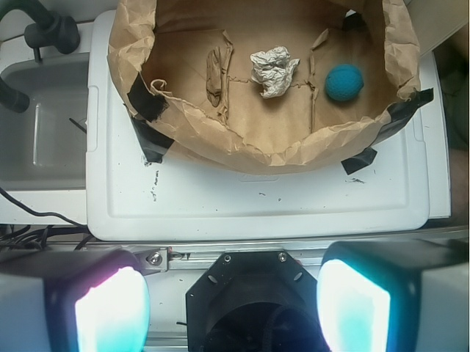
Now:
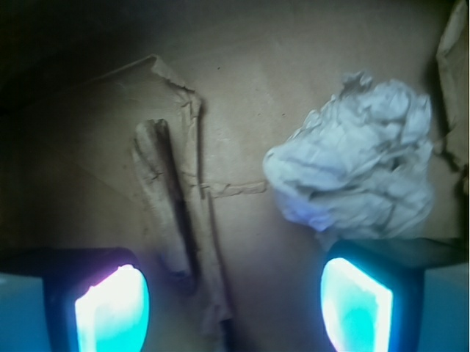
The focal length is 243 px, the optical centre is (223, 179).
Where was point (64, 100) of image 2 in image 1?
[183, 35]
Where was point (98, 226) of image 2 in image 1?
[186, 81]
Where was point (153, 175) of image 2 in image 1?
[216, 62]
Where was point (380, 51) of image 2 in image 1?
[295, 47]
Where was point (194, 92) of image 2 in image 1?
[232, 44]
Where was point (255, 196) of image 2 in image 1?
[243, 83]
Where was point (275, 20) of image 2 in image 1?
[263, 29]
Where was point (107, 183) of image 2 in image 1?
[193, 67]
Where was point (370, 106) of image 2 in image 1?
[275, 51]
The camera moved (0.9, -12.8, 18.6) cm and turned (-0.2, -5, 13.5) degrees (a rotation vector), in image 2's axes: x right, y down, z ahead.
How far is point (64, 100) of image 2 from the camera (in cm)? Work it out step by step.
Match in image 1: (183, 35)
Lens distortion: too large to triangulate
Depth ≈ 10.6 cm
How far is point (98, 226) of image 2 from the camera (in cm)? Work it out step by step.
Match in image 1: (186, 81)
Lens distortion: small
With the camera's turn undone = (186, 81) rotated by (0.2, 5, -13.5) degrees = (186, 90)
Disparity in y = 90 − 226 = -136 px
Pixels from centre = 90 − 179 = -89 px
Depth = (focal length × move down − pixels from centre × move ahead) ÷ disparity = (243 × (-12.8) − (-89) × 18.6) ÷ (-136) = (-3110.4 − (-1655.4)) ÷ (-136) = -1455 ÷ (-136) = 10.7 cm
